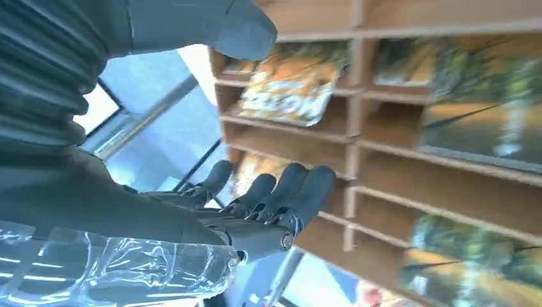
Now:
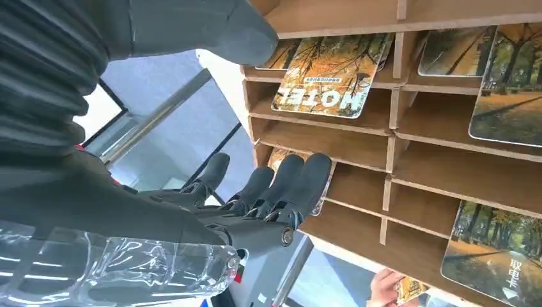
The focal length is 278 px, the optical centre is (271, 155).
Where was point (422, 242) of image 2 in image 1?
[387, 249]
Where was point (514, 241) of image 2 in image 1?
[469, 251]
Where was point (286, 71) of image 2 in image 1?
[253, 75]
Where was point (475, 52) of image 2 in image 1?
[430, 61]
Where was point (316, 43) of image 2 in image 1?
[280, 48]
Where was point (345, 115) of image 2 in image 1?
[305, 121]
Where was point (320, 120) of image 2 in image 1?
[284, 125]
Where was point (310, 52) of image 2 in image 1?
[276, 56]
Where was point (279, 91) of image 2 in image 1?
[244, 95]
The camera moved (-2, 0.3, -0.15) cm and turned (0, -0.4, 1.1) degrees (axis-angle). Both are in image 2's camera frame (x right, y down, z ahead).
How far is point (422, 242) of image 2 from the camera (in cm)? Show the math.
In image 1: (387, 249)
Lens distortion: small
With the camera's turn undone = (387, 249) rotated by (0, 0.4, -1.1) degrees = (391, 247)
Disparity in x = 391 − 422 = -31 px
Pixels from centre = 391 − 271 = 120 px
Depth = (focal length × move right − pixels from centre × move ahead) ÷ disparity = (278 × (-2) − 120 × (-0.15)) ÷ (-31) = (-556 − (-18)) ÷ (-31) = -538 ÷ (-31) = 17.4 cm
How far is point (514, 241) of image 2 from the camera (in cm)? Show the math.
In image 1: (469, 251)
Lens distortion: small
With the camera's turn undone = (469, 251) rotated by (0, 0.4, -1.1) degrees = (474, 248)
Disparity in x = 474 − 514 = -40 px
Pixels from centre = 474 − 271 = 203 px
Depth = (focal length × move right − pixels from centre × move ahead) ÷ disparity = (278 × (-2) − 203 × (-0.15)) ÷ (-40) = (-556 − (-30.45)) ÷ (-40) = -525.55 ÷ (-40) = 13.1 cm
